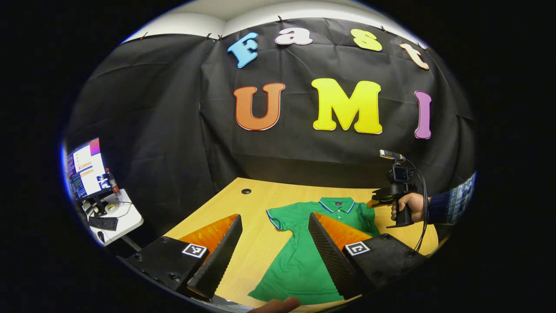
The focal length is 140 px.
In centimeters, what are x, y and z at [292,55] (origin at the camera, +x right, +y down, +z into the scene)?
(8.3, -62.7, 53.4)

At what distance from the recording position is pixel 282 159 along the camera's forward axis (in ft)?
2.318

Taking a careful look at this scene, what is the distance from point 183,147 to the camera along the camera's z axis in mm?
696

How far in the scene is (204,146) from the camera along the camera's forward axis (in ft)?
2.701

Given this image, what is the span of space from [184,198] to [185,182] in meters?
0.119

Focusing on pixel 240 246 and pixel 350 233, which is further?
pixel 240 246

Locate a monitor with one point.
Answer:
(86, 168)

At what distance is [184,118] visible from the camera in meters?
0.669

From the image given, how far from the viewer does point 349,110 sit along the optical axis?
1.746ft

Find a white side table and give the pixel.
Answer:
(127, 220)

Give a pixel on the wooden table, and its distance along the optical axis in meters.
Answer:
(252, 243), 0.359 meters

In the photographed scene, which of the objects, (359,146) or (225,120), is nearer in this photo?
(359,146)

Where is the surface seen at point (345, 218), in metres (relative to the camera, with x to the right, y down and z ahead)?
(0.262, 0.253, 0.444)

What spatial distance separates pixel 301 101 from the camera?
60.4 cm

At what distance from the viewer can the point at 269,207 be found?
56.4cm

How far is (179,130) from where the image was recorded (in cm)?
65.3

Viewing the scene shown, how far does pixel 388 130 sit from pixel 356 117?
18.5 cm

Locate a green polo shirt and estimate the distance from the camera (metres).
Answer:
(299, 256), 0.298 metres

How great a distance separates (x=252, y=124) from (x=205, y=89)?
44.9cm

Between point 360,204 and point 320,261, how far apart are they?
352mm

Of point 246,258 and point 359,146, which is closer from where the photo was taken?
point 246,258
